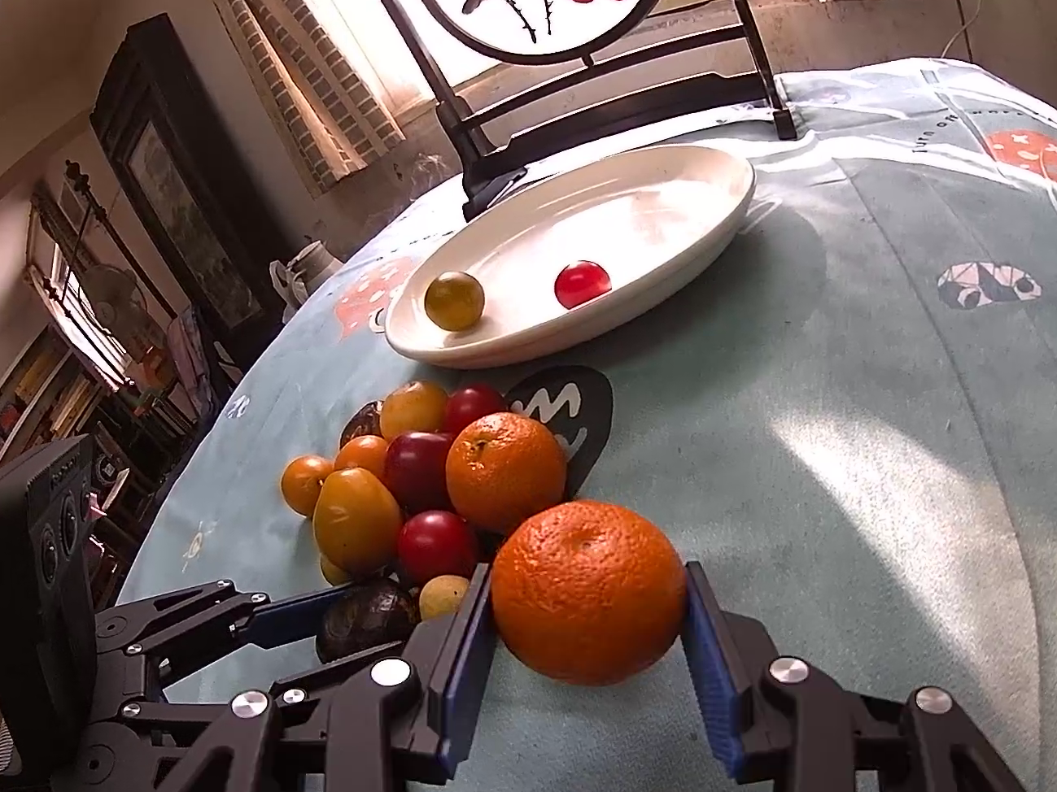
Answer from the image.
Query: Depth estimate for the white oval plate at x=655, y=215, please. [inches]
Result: About 12.3 inches.
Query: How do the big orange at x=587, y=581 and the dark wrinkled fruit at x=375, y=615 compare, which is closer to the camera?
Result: It's the big orange.
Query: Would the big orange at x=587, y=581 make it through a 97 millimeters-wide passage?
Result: Yes.
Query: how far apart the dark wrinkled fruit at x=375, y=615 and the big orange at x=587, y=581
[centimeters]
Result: Approximately 10.5 centimeters.
